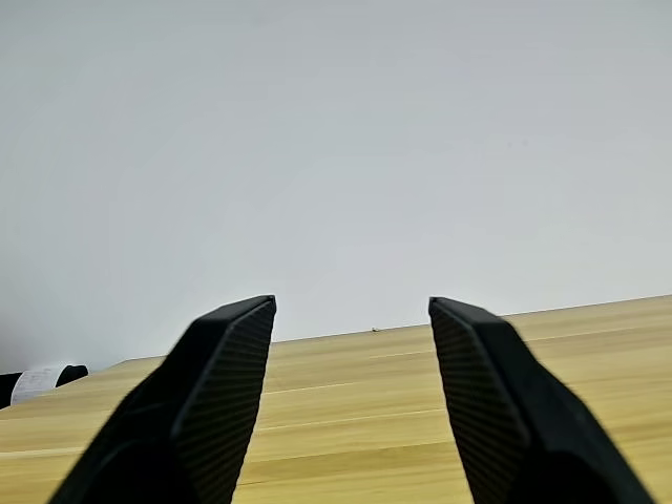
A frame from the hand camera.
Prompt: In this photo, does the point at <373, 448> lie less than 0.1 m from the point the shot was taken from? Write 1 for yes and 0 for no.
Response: 0

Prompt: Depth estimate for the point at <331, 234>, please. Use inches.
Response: Close to 29.5 in.

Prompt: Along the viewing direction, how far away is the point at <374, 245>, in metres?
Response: Looks like 0.751 m.

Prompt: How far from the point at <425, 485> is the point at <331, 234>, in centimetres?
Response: About 56.6 cm apart.

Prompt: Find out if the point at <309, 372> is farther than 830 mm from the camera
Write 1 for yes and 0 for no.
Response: 0

